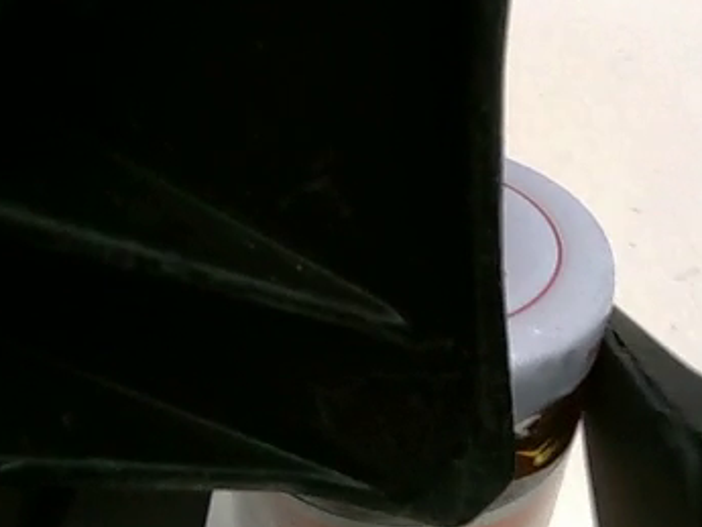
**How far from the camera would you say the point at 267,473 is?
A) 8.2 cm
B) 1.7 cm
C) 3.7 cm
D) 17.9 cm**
A)

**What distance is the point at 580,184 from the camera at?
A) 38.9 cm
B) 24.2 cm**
A)

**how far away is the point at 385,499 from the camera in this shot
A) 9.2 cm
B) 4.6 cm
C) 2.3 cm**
A)

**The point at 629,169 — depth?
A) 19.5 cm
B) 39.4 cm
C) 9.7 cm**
B)

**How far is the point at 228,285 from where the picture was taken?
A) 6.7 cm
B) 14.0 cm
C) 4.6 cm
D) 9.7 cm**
A)

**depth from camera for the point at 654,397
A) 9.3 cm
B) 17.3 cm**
A)

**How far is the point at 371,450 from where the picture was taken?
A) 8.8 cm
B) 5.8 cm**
A)

